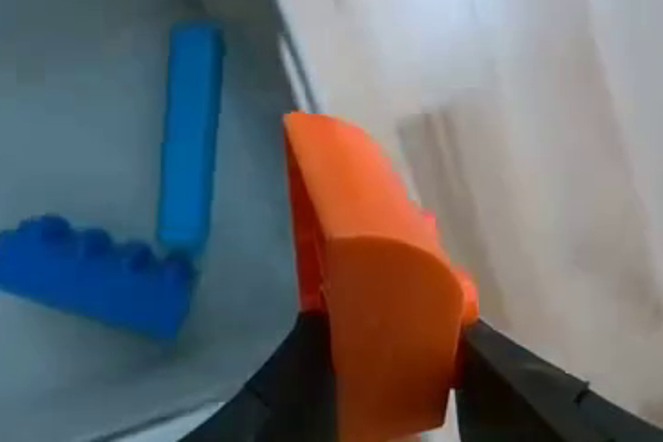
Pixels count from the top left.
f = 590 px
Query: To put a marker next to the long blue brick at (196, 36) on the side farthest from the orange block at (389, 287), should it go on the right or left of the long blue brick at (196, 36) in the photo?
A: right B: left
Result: B: left
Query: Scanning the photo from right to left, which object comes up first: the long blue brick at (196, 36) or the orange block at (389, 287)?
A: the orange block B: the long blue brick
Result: A: the orange block
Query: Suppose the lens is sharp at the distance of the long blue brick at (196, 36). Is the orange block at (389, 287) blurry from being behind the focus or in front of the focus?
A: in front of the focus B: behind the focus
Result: A: in front of the focus
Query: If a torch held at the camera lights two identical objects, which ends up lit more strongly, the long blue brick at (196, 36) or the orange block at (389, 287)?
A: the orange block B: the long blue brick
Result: A: the orange block
